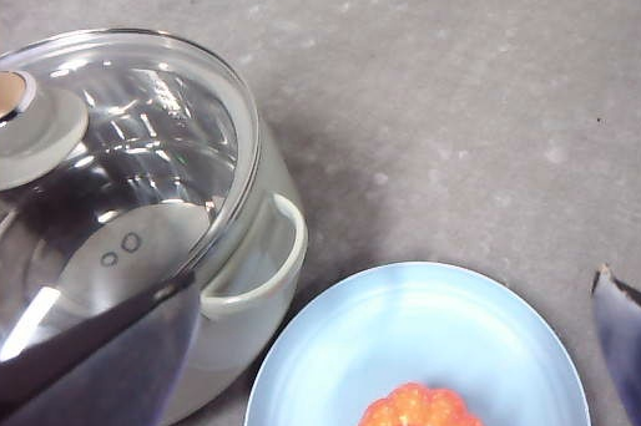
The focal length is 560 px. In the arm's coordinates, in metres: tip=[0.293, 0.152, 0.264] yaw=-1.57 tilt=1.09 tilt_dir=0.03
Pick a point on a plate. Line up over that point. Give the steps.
Plate: at (413, 343)
Where the gripper would land: below the picture
Error right in the picture ≈ 0.003 m
Error up in the picture ≈ 0.096 m
Picture right, in the arm's axes = (cos(yaw), sin(yaw)) = (cos(-1.57), sin(-1.57)) = (0.001, -1.000)
Picture up, in the arm's axes = (-sin(yaw), cos(yaw)) = (1.000, 0.001)
Move = error right * picture right + error up * picture up = 0.003 * (0.001, -1.000) + 0.096 * (1.000, 0.001) = (0.096, -0.003) m
New position = tip + move = (0.293, 0.152) + (0.096, -0.003) = (0.389, 0.149) m
Length of the move = sqrt(0.096^2 + (-0.003)^2) = 0.096 m
Lined up already (within 0.02 m)? 0.096 >= 0.02, so no
